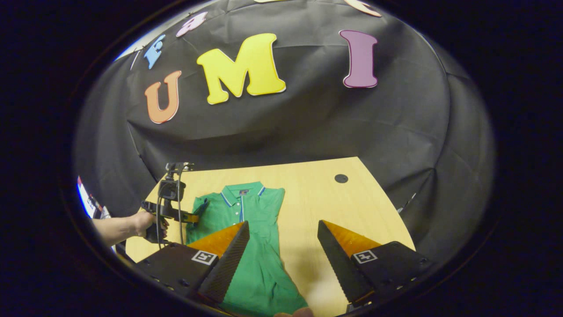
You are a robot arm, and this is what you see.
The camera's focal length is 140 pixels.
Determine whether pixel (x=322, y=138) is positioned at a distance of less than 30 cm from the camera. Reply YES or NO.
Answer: NO
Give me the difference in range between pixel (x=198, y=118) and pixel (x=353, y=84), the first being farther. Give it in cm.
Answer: 14.3 cm
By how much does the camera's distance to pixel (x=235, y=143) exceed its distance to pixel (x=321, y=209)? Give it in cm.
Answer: 21.0 cm
